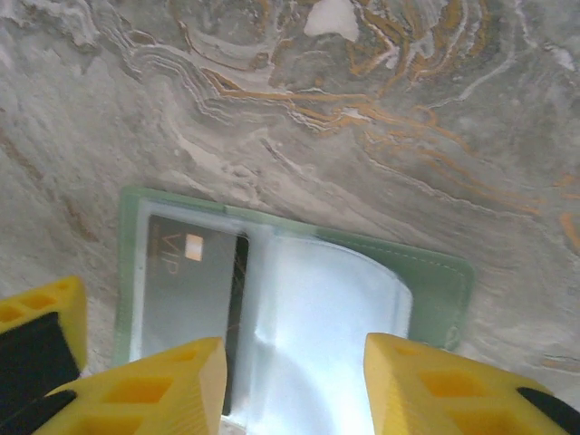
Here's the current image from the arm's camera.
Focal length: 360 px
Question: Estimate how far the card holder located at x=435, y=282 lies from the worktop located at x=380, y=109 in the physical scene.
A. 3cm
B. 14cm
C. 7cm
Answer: C.

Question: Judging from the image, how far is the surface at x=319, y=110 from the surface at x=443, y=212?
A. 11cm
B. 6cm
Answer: B.

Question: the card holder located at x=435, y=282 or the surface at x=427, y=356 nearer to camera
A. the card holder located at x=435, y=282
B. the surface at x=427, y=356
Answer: B.

